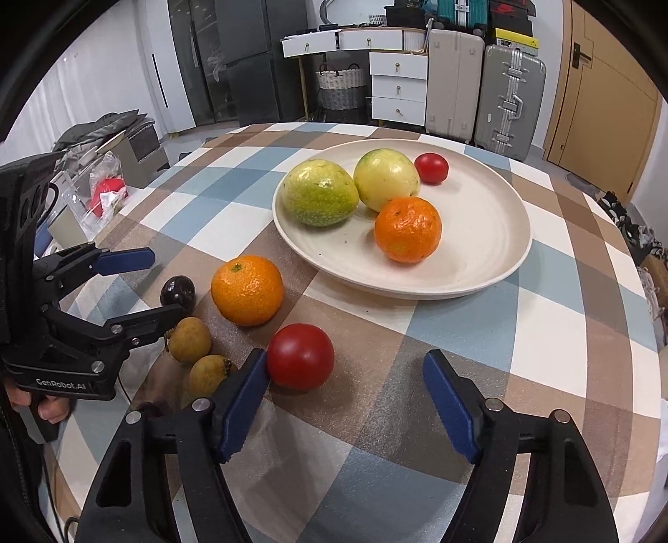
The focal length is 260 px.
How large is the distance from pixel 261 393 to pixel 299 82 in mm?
2122

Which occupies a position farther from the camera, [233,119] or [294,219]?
[233,119]

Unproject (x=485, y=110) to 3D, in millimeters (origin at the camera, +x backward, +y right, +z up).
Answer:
(-990, 762, 983)

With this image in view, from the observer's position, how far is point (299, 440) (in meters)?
0.104

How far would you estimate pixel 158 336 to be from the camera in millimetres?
115

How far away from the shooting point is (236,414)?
7.0 centimetres

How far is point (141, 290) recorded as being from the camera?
0.547 feet

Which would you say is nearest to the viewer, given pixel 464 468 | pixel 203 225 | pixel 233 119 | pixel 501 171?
pixel 464 468

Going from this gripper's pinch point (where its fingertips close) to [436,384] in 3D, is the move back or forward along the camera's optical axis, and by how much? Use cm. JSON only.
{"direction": "back", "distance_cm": 3.4}

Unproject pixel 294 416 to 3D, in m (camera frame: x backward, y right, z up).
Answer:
(-0.112, -0.025, -0.062)

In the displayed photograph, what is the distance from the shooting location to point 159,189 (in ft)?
0.930

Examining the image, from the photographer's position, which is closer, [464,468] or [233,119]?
[464,468]

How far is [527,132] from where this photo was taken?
934 mm

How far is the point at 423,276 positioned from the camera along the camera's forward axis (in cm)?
15.3

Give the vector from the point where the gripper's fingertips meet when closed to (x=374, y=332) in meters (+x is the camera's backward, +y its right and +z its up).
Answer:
(-0.007, 0.014, 0.013)

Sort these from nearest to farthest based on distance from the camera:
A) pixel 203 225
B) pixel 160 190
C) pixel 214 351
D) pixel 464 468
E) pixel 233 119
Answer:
1. pixel 464 468
2. pixel 214 351
3. pixel 203 225
4. pixel 160 190
5. pixel 233 119

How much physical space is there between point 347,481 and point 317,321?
87 mm

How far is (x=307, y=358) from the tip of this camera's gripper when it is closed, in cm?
3.3

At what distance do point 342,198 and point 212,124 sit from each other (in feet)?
9.271

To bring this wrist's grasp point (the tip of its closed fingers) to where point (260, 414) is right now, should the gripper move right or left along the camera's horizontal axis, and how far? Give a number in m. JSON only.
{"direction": "left", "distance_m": 0.044}

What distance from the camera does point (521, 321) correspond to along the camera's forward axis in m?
0.131

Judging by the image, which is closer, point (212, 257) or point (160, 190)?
point (212, 257)

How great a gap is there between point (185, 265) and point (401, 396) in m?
0.185

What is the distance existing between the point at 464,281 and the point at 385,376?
0.076 metres

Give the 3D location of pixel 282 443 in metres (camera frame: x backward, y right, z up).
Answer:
(-0.103, -0.030, -0.073)

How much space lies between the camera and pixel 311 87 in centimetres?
148.9

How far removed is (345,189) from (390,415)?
0.134m
